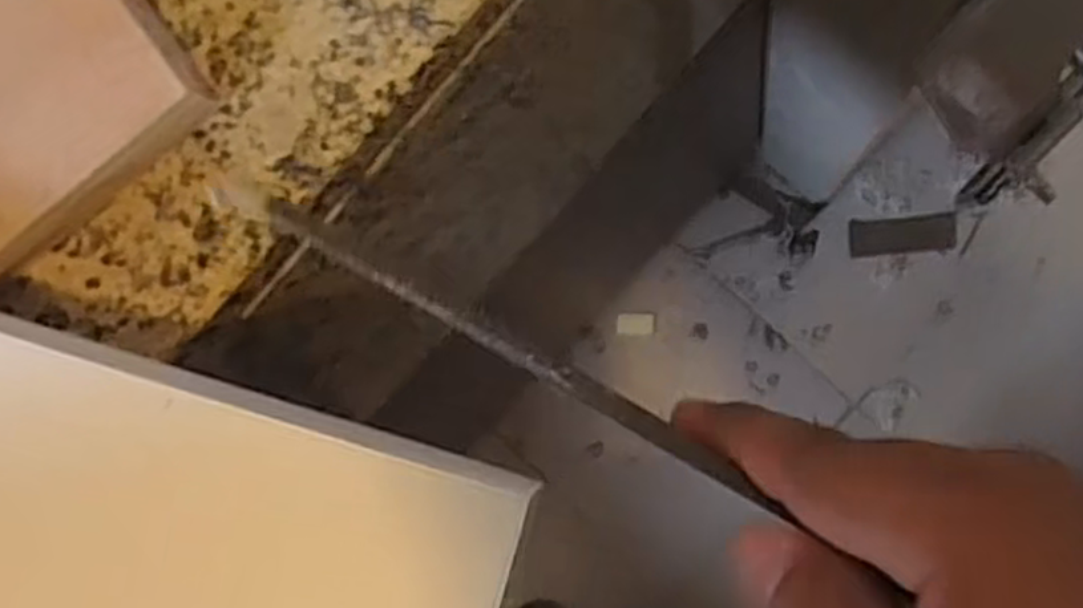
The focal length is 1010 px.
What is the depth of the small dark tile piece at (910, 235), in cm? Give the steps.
Edge pixels: (848, 239), (957, 230)
Real span ≈ 12.2 cm
Span in pixels = √((957 - 848)² + (239 - 230)²) = 109 px
Depth = focal length · real span / span in pixels = 1010 · 12.2 / 109 = 113.0 cm
